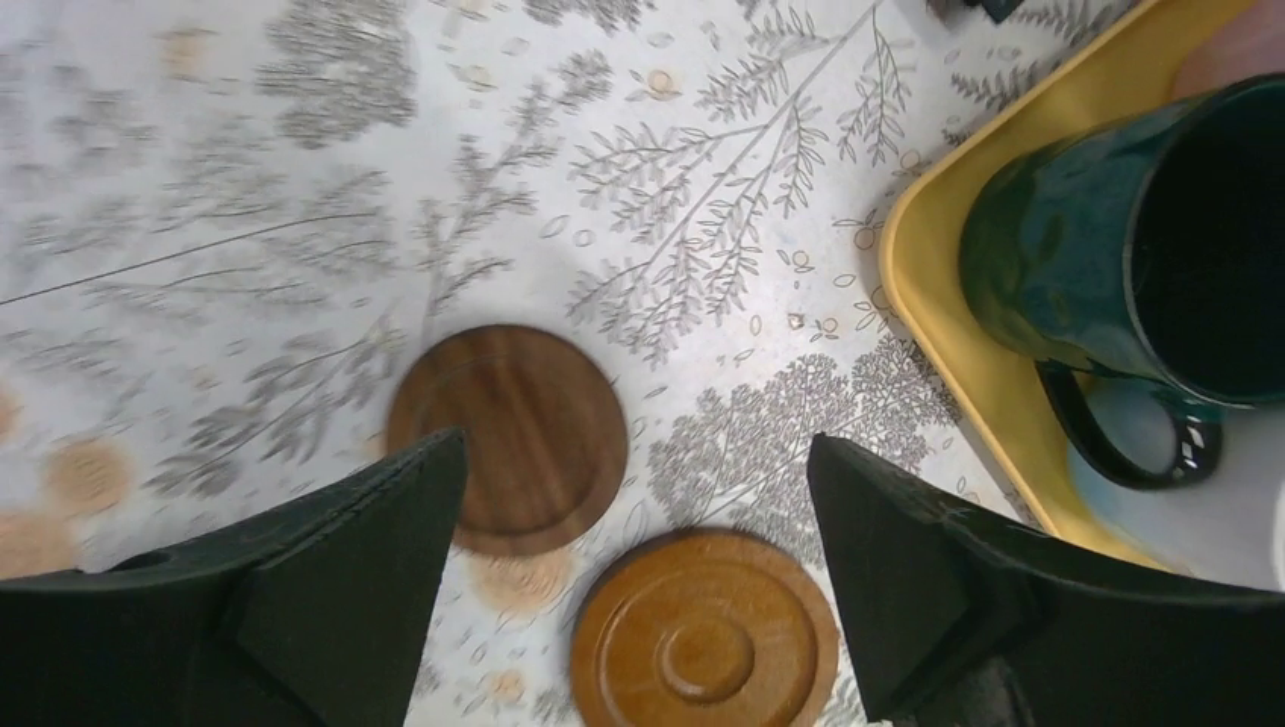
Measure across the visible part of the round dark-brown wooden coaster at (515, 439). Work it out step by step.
Physical size ≈ 8.9 cm
Edge pixels: (445, 341), (583, 532)
Size in the image = sqrt((583 - 445)^2 + (532 - 341)^2) = 236 px
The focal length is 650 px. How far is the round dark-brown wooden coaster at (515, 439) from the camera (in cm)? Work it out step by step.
Distance = focal length * physical size / size in the image = 650 * 8.9 / 236 = 24.5 cm
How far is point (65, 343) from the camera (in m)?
0.23
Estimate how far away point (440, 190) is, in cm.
23.2
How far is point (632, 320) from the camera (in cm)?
24.6
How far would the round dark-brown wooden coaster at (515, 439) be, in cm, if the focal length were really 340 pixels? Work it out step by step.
Distance = focal length * physical size / size in the image = 340 * 8.9 / 236 = 12.8 cm
